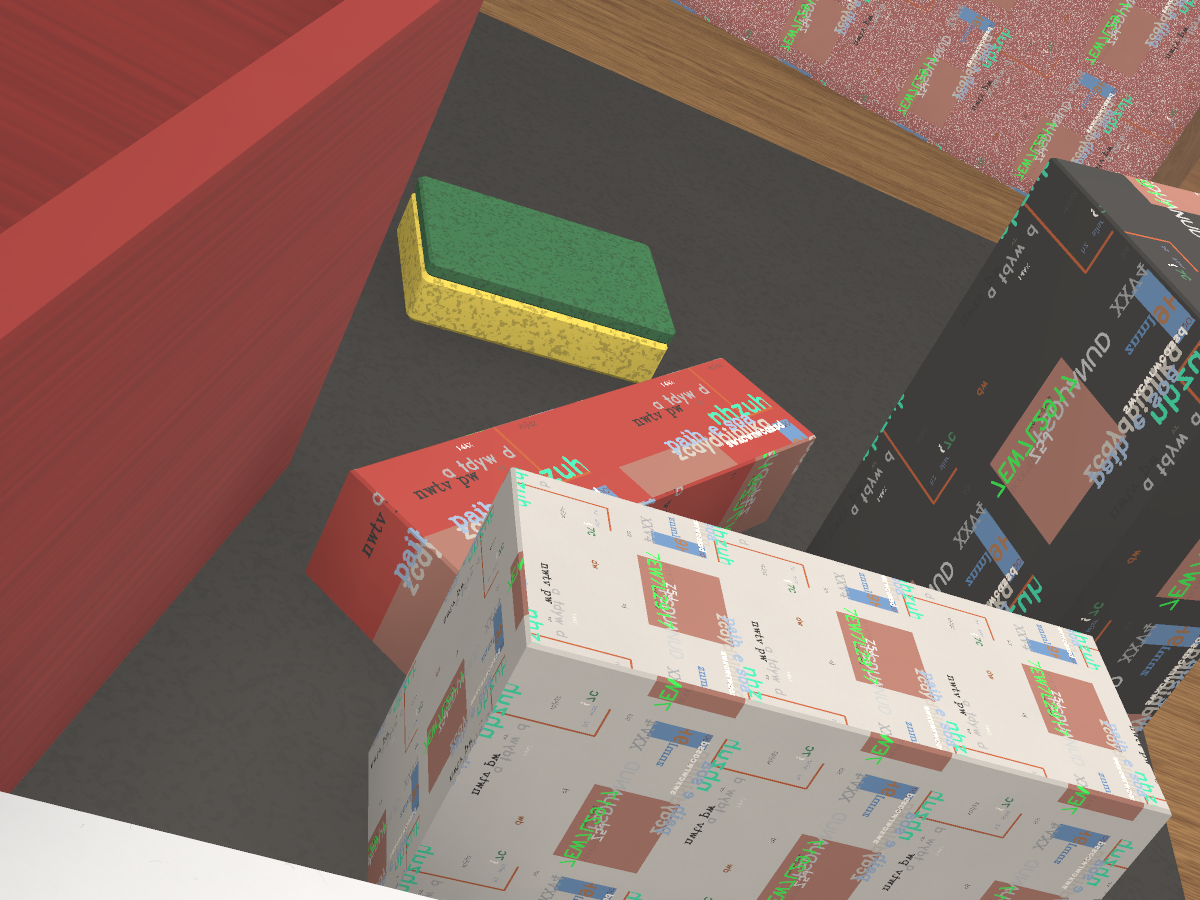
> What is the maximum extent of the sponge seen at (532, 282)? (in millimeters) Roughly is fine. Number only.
103
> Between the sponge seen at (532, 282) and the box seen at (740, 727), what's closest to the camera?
box
